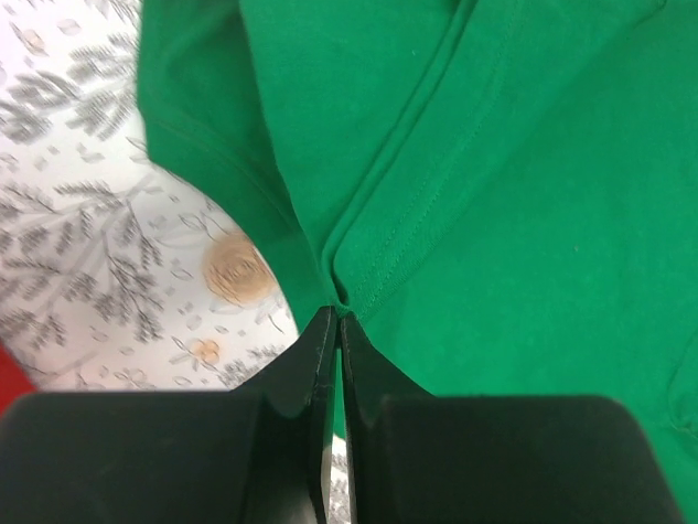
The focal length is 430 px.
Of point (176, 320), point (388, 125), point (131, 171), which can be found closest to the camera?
point (388, 125)

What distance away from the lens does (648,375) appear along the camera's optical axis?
0.277 metres

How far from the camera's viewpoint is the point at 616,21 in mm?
197

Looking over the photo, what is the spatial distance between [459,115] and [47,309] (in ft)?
0.735

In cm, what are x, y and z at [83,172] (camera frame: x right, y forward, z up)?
(-12.8, 20.4, 4.3)

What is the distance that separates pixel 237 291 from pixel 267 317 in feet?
0.070

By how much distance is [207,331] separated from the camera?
23.3 centimetres

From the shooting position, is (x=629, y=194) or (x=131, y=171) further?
(x=629, y=194)

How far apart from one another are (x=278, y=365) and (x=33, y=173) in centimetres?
18.5

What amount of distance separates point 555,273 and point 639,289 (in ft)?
0.189

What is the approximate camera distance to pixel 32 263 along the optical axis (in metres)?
0.211

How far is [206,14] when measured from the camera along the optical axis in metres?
0.184

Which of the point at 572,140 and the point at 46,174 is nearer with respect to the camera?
the point at 46,174

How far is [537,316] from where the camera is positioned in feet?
0.837

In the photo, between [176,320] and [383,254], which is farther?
[176,320]

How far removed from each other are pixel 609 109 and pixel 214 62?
7.74 inches

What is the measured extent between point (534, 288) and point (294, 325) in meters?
0.138

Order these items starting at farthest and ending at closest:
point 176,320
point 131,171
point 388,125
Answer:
point 176,320, point 131,171, point 388,125

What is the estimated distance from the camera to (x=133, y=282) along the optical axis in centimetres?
22.1

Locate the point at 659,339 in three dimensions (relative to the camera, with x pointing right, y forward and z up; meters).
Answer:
(0.195, 0.271, -0.048)

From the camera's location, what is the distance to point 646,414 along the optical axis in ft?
0.935

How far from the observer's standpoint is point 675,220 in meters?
0.248

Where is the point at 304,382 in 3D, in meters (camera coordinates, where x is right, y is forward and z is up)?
(-0.008, 0.083, -0.023)
